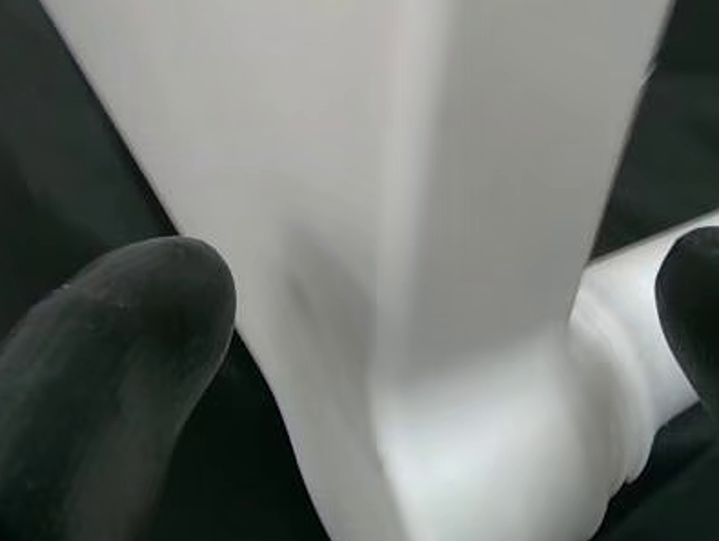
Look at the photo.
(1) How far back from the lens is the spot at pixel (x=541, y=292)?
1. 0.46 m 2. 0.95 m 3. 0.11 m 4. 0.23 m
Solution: 3.
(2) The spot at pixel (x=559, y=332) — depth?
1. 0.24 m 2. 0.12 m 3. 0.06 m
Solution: 2.
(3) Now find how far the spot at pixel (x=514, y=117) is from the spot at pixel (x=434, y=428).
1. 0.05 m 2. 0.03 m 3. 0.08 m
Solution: 1.
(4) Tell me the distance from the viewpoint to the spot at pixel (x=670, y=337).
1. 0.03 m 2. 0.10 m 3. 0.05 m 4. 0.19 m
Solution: 2.
